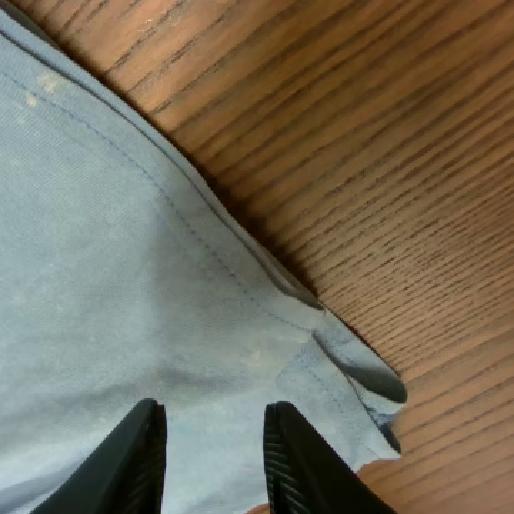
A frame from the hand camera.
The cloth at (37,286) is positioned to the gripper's left.
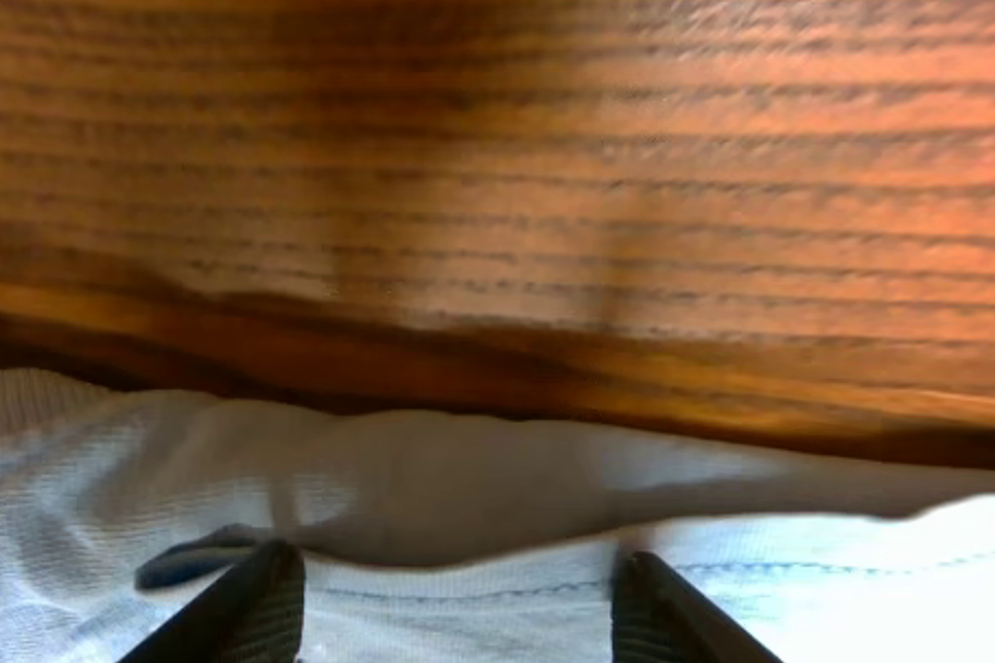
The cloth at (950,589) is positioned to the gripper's right.
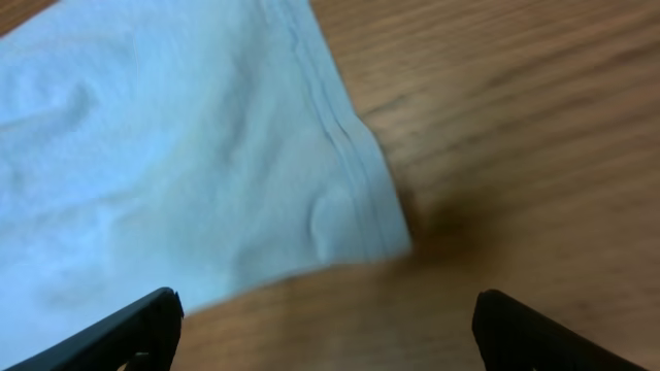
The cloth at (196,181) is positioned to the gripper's left.
